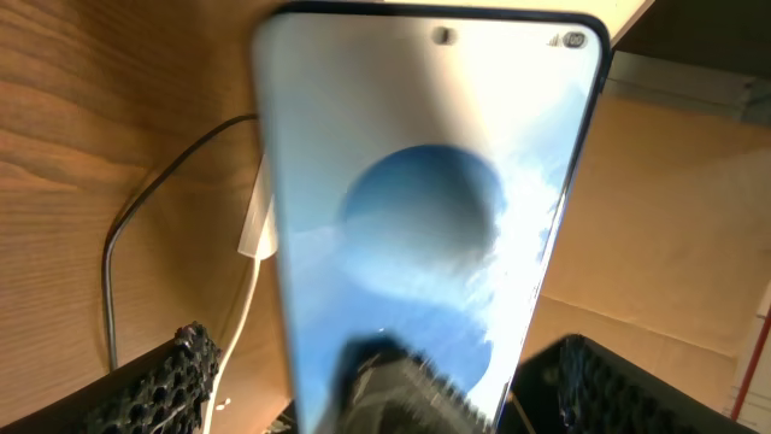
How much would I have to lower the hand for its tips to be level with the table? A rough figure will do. Approximately 21 cm
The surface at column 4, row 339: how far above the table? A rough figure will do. Approximately 0 cm
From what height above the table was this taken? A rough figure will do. Approximately 22 cm
